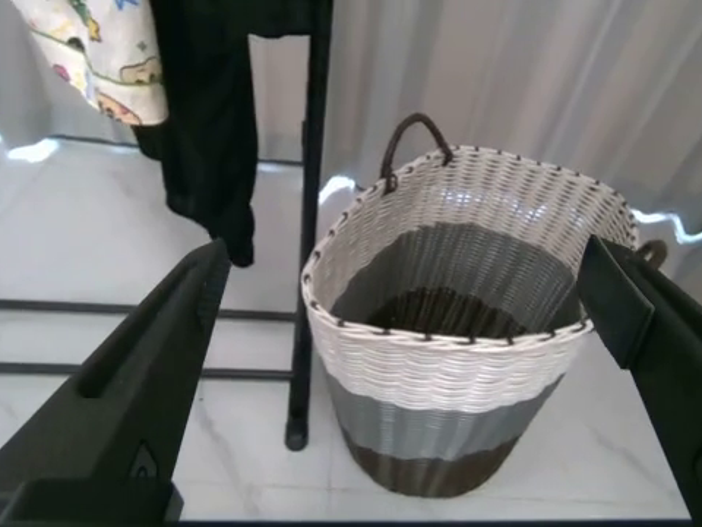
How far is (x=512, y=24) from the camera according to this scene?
106.5 centimetres

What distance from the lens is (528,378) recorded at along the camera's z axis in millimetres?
507

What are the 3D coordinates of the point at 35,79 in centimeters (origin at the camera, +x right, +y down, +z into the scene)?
(-82.2, -48.0, 125.7)

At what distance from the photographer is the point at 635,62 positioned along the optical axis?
42.88 inches

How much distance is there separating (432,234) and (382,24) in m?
0.556

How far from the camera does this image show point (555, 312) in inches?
32.01

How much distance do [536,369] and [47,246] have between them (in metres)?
1.066

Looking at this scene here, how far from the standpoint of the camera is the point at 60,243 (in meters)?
1.094

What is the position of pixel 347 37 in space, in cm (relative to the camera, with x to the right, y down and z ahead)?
(-0.8, -53.3, 111.4)

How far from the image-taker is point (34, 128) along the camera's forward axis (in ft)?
4.291

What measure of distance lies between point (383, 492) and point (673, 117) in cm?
115.5

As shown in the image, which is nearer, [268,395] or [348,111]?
[268,395]

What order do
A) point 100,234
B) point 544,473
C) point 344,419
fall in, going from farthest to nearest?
point 100,234, point 544,473, point 344,419

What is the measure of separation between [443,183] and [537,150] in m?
0.670

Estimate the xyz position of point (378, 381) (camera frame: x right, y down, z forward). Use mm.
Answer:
(30, 128, 516)

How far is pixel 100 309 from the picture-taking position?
97.3cm

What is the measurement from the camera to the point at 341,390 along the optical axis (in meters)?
0.583

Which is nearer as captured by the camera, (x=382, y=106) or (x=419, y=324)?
(x=419, y=324)

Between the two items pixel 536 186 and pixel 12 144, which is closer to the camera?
pixel 536 186

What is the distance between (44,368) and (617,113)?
1402mm

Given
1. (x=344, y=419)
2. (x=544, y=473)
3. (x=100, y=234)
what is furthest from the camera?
(x=100, y=234)

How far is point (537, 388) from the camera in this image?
54.8 centimetres

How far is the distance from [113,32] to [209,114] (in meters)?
0.113
